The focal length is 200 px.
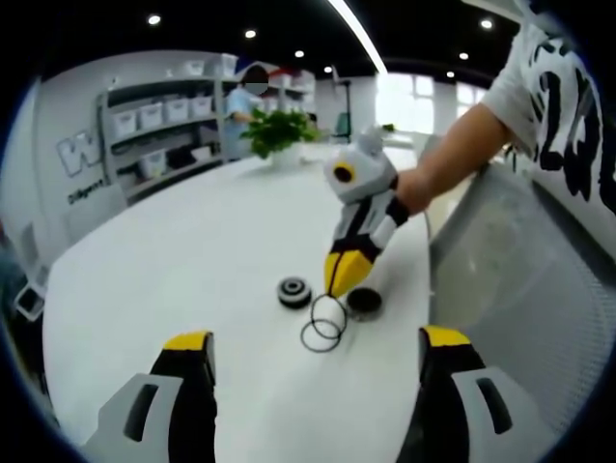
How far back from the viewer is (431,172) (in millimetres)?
250

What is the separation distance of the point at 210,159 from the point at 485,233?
2679 mm

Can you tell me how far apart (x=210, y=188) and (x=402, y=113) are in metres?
4.765

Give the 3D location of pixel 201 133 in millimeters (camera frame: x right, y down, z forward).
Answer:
(-1522, -1395, 2411)

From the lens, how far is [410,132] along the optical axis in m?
3.800

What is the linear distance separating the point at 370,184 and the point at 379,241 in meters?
0.069

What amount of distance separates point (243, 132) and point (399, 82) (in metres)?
4.786

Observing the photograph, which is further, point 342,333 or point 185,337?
point 342,333

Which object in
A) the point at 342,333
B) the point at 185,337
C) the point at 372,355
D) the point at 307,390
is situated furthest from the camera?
the point at 342,333

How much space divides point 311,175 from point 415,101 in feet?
15.169

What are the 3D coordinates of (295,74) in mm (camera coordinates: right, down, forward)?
(-269, -3206, 3318)

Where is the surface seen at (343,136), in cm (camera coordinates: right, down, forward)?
(36.6, -100.2, 199.1)

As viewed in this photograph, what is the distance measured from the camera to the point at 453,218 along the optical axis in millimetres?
303

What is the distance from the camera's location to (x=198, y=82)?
1713mm

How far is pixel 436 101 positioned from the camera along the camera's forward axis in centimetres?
330.7

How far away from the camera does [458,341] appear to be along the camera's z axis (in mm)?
72

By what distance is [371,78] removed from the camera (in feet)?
12.548

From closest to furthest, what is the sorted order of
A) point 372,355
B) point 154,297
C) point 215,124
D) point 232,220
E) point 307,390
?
point 307,390 < point 372,355 < point 154,297 < point 232,220 < point 215,124

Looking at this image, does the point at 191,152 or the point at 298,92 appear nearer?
the point at 191,152

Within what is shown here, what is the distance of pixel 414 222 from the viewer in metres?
0.415

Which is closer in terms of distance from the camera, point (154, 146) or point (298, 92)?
point (154, 146)

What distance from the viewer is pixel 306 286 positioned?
0.252 meters

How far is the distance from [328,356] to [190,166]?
245.9 centimetres
